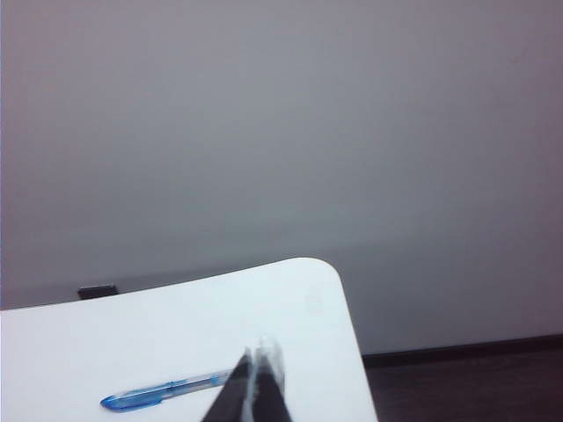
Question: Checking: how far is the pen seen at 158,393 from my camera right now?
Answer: The depth of the pen seen at 158,393 is 37.9 cm.

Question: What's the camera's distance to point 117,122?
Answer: The estimated depth of point 117,122 from the camera is 72.4 cm.

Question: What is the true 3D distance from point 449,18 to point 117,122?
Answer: Between point 449,18 and point 117,122, the distance is 60.2 cm.

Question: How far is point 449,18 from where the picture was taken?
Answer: Point 449,18 is at a depth of 67.0 cm.

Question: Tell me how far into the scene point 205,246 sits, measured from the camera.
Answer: The picture puts point 205,246 at a depth of 88.7 cm.

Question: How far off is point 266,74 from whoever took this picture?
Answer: The picture puts point 266,74 at a depth of 69.9 cm.

